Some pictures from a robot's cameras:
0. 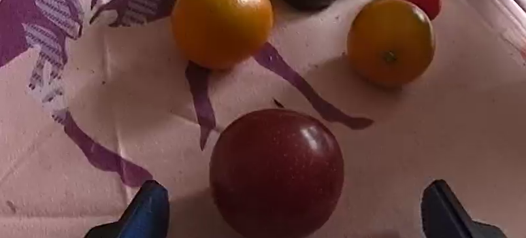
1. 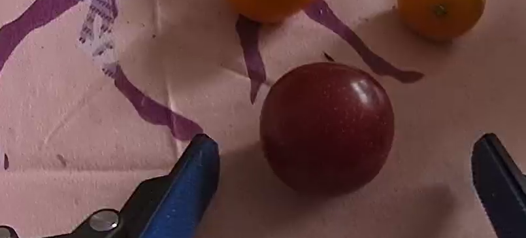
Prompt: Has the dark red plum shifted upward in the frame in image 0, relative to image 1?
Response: no

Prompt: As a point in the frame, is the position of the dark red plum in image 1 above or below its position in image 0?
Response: above

